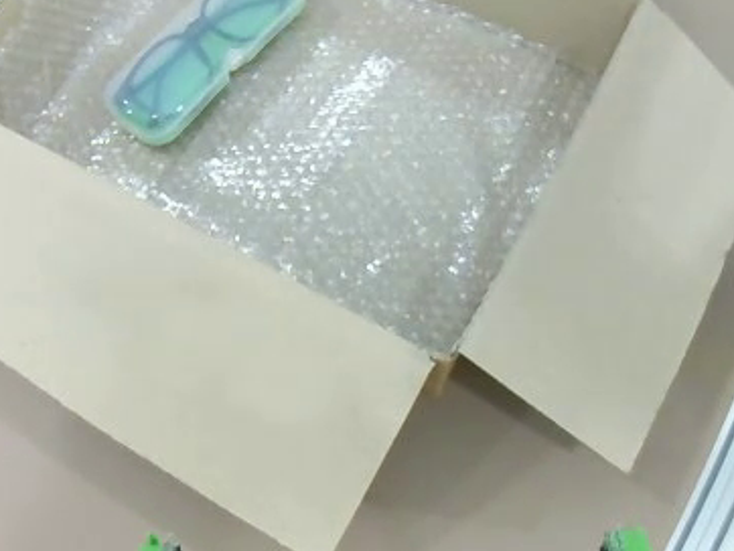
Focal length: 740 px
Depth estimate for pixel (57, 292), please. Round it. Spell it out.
thirty-nine centimetres

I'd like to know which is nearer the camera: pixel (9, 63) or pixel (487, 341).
pixel (487, 341)

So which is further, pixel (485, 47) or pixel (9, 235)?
pixel (485, 47)

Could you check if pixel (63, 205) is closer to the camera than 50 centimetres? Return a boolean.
true

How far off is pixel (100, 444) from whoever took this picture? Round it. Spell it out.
forty-three centimetres

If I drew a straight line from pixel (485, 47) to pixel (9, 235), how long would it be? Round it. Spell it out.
thirty-three centimetres

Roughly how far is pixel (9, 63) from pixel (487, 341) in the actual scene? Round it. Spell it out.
thirty-six centimetres

